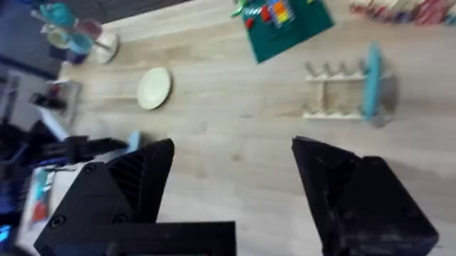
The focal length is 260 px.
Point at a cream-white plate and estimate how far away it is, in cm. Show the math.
Pixel: (154, 86)
Endpoints: (144, 108), (164, 68)
Span in the image = sqrt((164 - 144)**2 + (108 - 68)**2) = 45 px
Actual span ~ 11.5 cm
Distance = focal length * actual span / span in the image = 260 * 11.5 / 45 = 66.4 cm
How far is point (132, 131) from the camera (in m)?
0.68
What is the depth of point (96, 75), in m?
0.83
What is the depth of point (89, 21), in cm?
73.3
